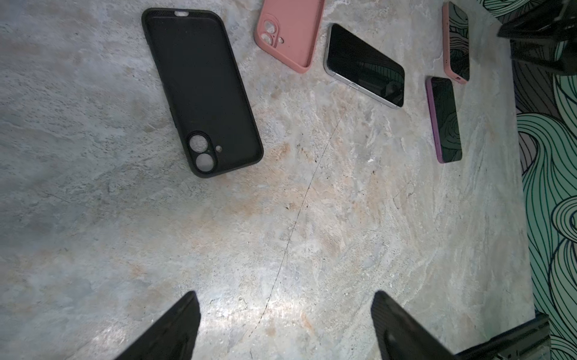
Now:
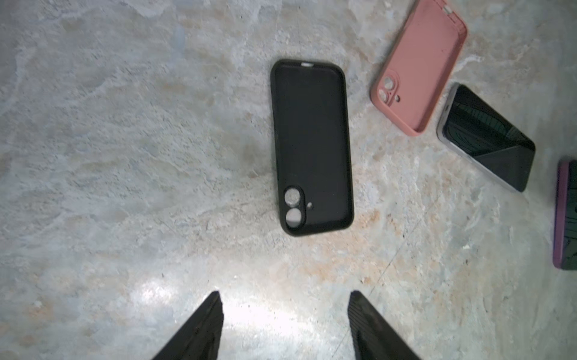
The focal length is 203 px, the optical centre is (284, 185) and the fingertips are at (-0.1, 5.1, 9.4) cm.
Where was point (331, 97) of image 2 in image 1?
[215, 44]
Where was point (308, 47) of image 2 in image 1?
out of view
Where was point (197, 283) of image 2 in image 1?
[113, 248]
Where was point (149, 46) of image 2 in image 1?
out of view
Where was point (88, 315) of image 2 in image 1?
out of view
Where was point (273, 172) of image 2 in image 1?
[171, 122]
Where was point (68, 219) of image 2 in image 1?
out of view
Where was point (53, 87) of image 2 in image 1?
out of view
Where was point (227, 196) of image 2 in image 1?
[125, 154]
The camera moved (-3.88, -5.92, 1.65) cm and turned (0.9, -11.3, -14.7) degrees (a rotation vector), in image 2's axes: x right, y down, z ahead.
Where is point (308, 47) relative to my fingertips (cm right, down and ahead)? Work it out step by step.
Match in image 1: out of view, so can't triangulate
Depth: about 19.8 cm
Right of the camera: about 2.4 cm
Down from the camera: about -12.7 cm
From the fingertips = (right, down, depth) - fingertips = (2.4, -12.7, 19.8) - (-0.1, 5.1, 9.4) = (2.5, -17.8, 10.4) cm
Between the fingers? no
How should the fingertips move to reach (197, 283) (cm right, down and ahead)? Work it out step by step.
Match in image 1: (113, 248)
Lens distortion: small
Without the rotation = (113, 248) rotated by (-0.9, 11.3, 14.7) degrees = (163, 208)
Shift in y = 208 - 283 = -75 px
Pixels from centre = 208 - 185 = 23 px
Depth = (focal length * move down - pixels from centre * move ahead) / shift = (203 * (-5.92) - 23 * 1.65) / (-75) = (-1201.76 - 37.95) / (-75) = -1239.71 / (-75) = 16.5 cm
Right of the camera: about -7.0 cm
Down from the camera: about 7.5 cm
From the fingertips = (right, down, depth) - fingertips = (-7.0, 7.5, 16.5) - (-0.1, 5.1, 9.4) = (-6.9, 2.4, 7.1) cm
Between the fingers? no
